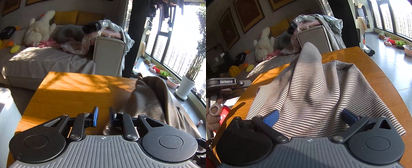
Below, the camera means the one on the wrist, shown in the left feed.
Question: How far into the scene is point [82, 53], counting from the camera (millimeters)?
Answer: 811

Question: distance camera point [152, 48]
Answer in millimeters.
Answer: 3104

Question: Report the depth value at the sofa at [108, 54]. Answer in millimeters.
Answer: 752

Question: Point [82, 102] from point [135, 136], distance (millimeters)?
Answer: 232

